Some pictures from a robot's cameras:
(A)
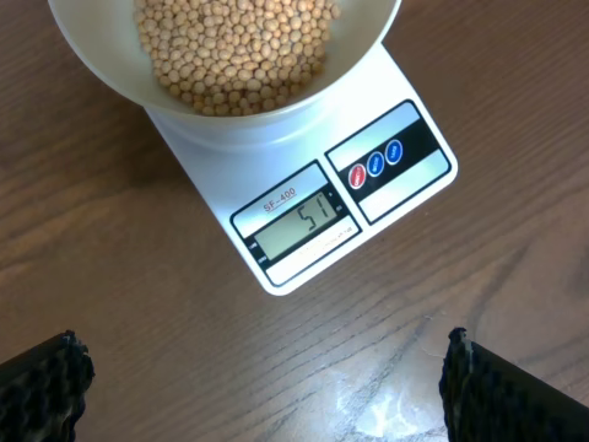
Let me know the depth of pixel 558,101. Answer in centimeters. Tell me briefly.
29.2 cm, roughly.
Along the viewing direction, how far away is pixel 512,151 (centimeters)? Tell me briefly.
Somewhere near 28.6 cm.
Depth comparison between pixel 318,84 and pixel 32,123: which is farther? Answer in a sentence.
My answer is pixel 32,123.
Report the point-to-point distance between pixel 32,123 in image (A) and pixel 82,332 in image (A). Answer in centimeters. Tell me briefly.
Looks like 14.8 cm.
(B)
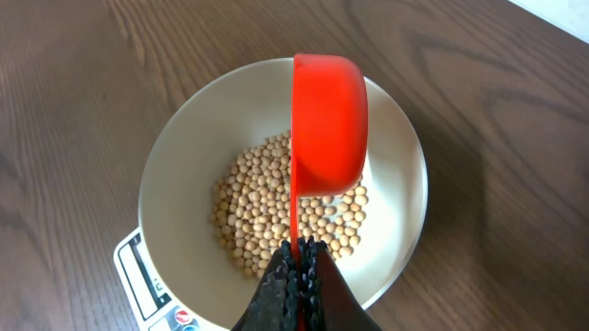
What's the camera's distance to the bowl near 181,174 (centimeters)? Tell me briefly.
Roughly 21.5 cm from the viewpoint.
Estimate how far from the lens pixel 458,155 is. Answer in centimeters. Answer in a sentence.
I'd say 26.4 cm.
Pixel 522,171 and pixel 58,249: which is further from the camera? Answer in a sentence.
I think pixel 58,249.
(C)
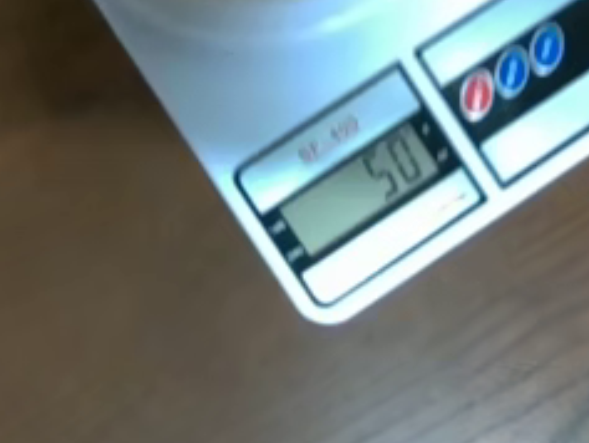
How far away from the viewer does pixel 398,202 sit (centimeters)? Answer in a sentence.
It's roughly 26.8 cm from the lens.
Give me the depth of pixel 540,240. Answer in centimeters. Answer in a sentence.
I'd say 28.4 cm.
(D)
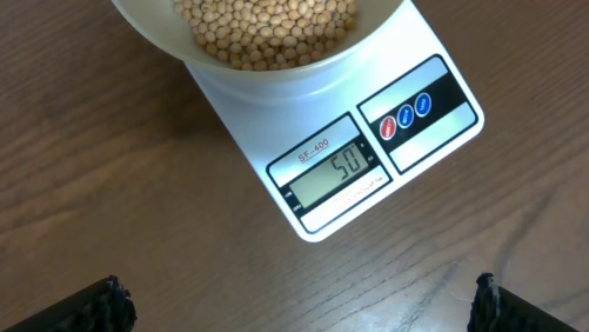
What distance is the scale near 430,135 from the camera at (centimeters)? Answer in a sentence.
The camera is 25.5 cm from the scale near 430,135.
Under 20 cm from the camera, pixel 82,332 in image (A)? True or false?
false
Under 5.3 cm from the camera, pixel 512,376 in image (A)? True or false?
false
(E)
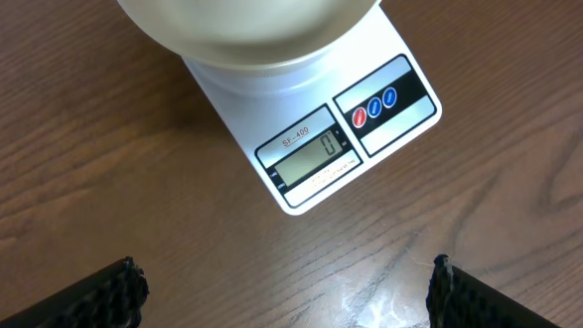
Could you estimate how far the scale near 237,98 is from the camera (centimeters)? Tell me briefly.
About 24.7 cm.
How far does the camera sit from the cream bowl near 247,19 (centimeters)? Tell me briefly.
Roughly 23.5 cm from the viewpoint.
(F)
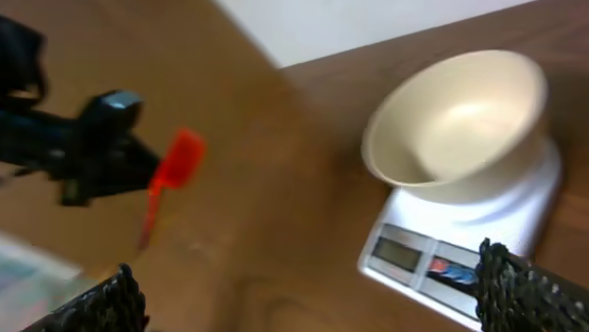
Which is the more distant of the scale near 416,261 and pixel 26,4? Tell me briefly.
Probably pixel 26,4.
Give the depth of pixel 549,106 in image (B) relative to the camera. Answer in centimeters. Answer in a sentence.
Pixel 549,106 in image (B) sits about 26.7 cm away.
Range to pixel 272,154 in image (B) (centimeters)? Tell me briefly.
About 24.5 cm.
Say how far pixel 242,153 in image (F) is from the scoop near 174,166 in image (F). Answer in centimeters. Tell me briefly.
~55.4 cm
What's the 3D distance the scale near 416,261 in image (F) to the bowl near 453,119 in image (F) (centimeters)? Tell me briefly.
Best guess: 16.7 cm.
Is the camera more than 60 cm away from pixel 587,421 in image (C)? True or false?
false
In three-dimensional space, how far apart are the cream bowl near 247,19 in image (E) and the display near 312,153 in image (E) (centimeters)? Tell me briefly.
Just about 10.9 cm.
